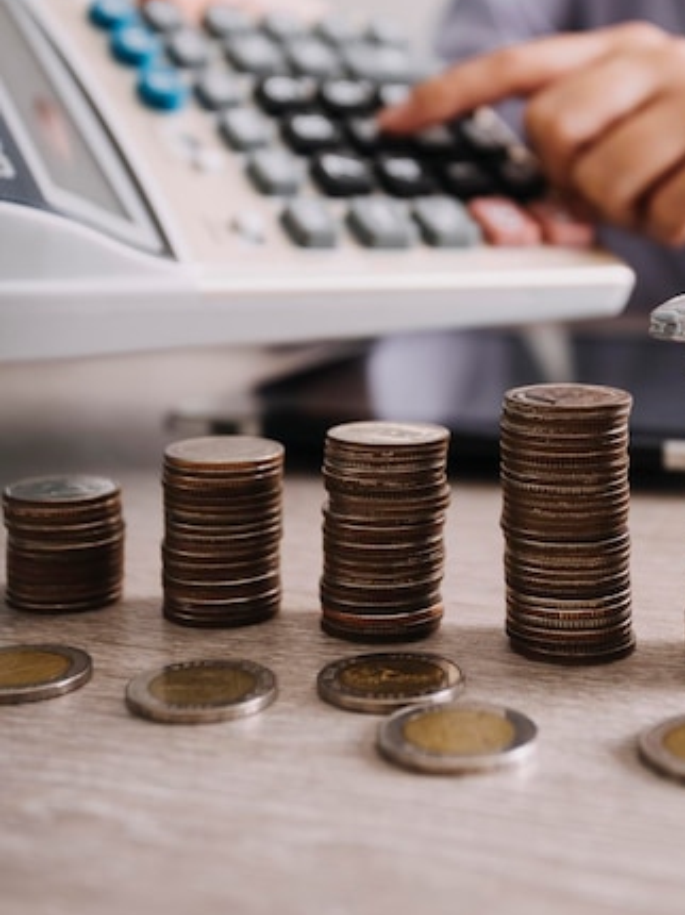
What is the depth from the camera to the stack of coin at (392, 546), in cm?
38.6
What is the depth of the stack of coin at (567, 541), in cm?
36.9
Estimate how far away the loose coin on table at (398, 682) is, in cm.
34.1
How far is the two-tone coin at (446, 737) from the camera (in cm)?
30.5
